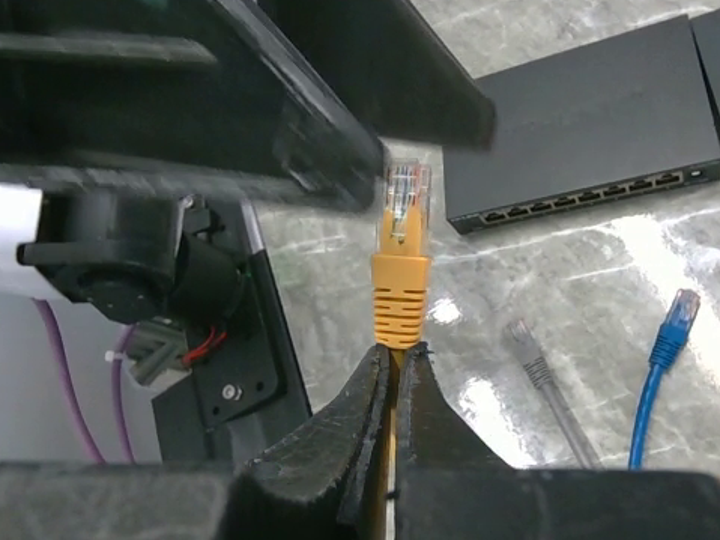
Input: Of the two, the spot at (716, 266) and the spot at (260, 315), which one is farther back? Tell me briefly.
Output: the spot at (260, 315)
Input: What's the depth of the spot at (134, 282) in this frame? Tell me briefly.
Output: That's 13.9 in.
Input: More than 6 in between the camera and the spot at (511, 136)?
Output: yes
Input: In this image, which is closer: the spot at (474, 62) or the spot at (677, 92)? Tell me briefly.
Output: The spot at (677, 92) sits closer.
Input: The spot at (128, 291) — depth? Tell me briefly.
Output: Roughly 14.0 in.
